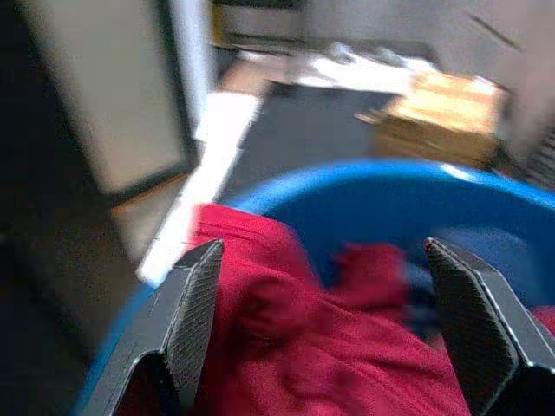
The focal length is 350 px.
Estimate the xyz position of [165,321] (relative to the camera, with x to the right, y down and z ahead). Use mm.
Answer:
(-24, 24, 74)

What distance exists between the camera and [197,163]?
1.101 m

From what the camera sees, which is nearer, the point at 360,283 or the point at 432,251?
the point at 432,251

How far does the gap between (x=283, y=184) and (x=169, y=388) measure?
0.155 metres

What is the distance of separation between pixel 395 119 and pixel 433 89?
227 millimetres

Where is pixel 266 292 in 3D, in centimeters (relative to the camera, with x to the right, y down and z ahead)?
(-0.6, 3.2, 13.3)

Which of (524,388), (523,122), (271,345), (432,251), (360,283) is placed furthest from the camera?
(523,122)

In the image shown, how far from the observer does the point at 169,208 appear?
0.977 metres

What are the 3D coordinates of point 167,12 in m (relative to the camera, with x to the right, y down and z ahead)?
(-0.277, -0.474, 0.854)

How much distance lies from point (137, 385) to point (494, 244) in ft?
0.766

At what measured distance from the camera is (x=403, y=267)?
23.7cm

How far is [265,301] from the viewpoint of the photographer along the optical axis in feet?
0.439

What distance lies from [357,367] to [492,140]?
36.87 inches

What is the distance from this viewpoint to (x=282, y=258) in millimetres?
166

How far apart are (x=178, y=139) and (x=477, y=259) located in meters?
1.025

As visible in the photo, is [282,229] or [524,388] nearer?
[524,388]

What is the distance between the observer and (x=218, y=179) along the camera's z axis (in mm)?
1081

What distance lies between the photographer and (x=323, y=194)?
22.7 cm

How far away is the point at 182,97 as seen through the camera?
0.972m

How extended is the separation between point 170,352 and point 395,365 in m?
0.146

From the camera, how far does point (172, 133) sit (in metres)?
1.005

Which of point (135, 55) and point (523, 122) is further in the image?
point (523, 122)

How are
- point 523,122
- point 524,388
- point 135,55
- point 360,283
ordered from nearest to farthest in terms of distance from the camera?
point 524,388
point 360,283
point 135,55
point 523,122
